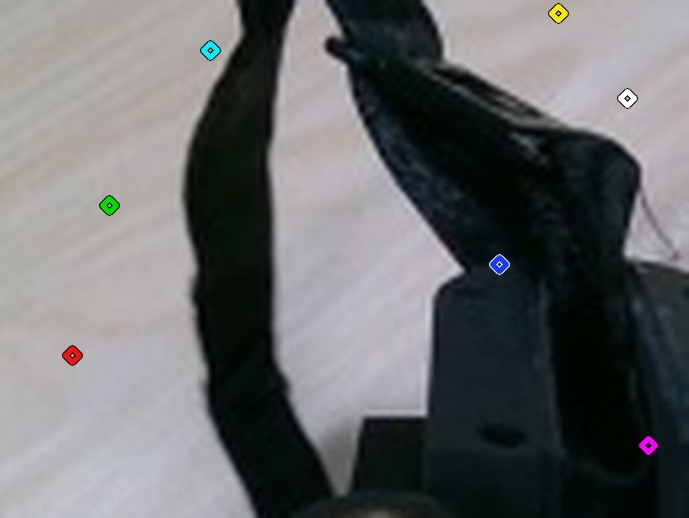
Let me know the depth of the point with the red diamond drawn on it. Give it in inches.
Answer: Approximately 9.5 inches.
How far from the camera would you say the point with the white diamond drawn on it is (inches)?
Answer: The point with the white diamond drawn on it sits about 9.4 inches away.
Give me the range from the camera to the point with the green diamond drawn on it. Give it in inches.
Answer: The point with the green diamond drawn on it sits about 10.1 inches away.
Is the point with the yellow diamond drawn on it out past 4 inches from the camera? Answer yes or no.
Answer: Yes.
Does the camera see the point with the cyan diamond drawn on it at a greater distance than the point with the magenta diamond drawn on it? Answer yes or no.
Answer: Yes.
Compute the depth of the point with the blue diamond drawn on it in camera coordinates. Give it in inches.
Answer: 4.8 inches.
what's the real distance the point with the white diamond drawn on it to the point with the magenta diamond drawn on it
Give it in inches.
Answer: approx 6.3 inches
